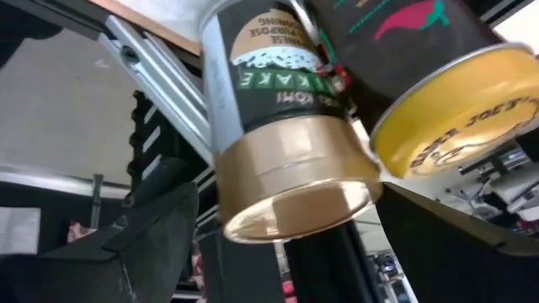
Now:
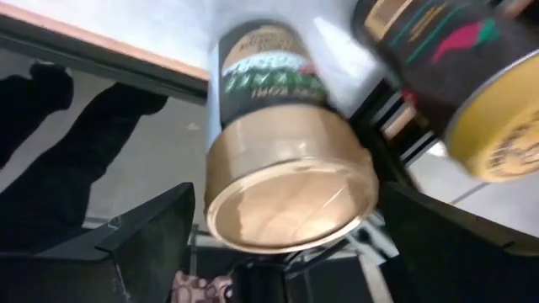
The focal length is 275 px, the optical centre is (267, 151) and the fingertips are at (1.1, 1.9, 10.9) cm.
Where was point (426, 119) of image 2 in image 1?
[355, 105]
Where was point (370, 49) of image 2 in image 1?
[304, 6]
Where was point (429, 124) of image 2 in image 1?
[358, 112]
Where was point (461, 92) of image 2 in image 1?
[398, 84]
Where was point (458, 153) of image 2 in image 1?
[381, 151]
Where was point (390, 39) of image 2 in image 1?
[335, 1]
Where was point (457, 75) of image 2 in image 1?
[398, 61]
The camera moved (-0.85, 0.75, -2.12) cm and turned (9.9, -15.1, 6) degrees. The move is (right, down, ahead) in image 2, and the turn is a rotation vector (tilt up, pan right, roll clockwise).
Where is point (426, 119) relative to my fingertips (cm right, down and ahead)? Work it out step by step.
Match in image 1: (355, 105)
Lens distortion: small
With the camera's turn undone = (355, 105) rotated by (-9.9, 15.1, -6) degrees = (438, 136)
Shift in y = 136 − 119 = 17 px
Pixels from centre = 136 − 151 = -15 px
Depth = (focal length × move down − pixels from centre × move ahead) / shift = (275 × 0.75 − (-15) × (-2.12)) / 17 = (206.25 − 31.8) / 17 = 174.45 / 17 = 10.3 cm
Right of the camera = (x − centre x) × depth / focal length = (426 − 267) × 10.3 / 275 = 6.0 cm
Down from the camera = (y − centre y) × depth / focal length = (119 − 151) × 10.3 / 275 = -1.2 cm
Offset = (right, down, depth) − fingertips = (6.0, -1.2, 10.3) − (1.1, 1.9, 10.9) = (4.9, -3.1, -0.6) cm
Between the fingers? no
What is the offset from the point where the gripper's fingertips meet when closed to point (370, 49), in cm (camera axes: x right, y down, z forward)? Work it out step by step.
Match in image 1: (304, 6)
Lens distortion: small
With the camera's turn undone = (304, 6) rotated by (-9.9, 15.1, -6) degrees = (363, 49)
Shift in x = 363 − 370 = -7 px, too small to triangulate
Depth by eye ≈ 14.6 cm
Right of the camera = (x − centre x) × depth / focal length = (370 − 267) × 14.6 / 275 = 5.5 cm
Down from the camera = (y − centre y) × depth / focal length = (49 − 151) × 14.6 / 275 = -5.4 cm
Offset = (right, down, depth) − fingertips = (5.5, -5.4, 14.6) − (1.1, 1.9, 10.9) = (4.4, -7.3, 3.7) cm
Between the fingers? no
